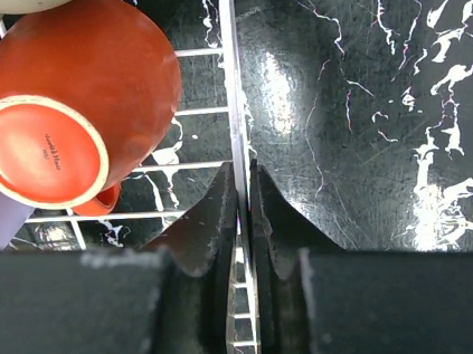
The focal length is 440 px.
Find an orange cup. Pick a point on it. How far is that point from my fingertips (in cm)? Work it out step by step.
Where the fingertips would meet: at (242, 173), depth ≈ 14.9 cm
Orange cup: at (81, 88), depth ≈ 11.9 cm
Forward = object depth - fingertip depth = 11.9 - 14.9 = -3.0 cm
Right of the fingertips ≈ -4.4 cm
Down from the fingertips ≈ -2.7 cm
Distance = √(forward² + right² + down²) = √((-3.0)² + (-4.4)² + (-2.7)²) = 6.0 cm
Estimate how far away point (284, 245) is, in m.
0.080
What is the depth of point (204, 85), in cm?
22.2
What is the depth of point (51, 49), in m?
0.123
